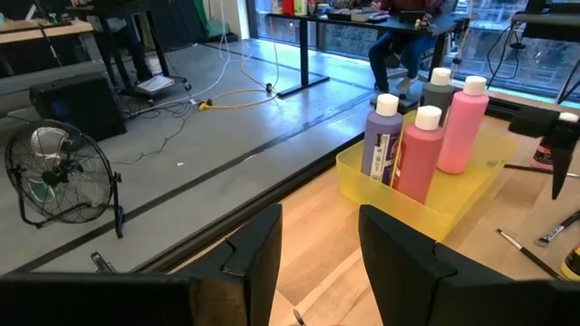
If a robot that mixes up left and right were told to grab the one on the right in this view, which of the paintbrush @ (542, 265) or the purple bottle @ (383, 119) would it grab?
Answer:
the purple bottle
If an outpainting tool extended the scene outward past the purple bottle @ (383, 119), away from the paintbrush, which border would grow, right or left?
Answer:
left
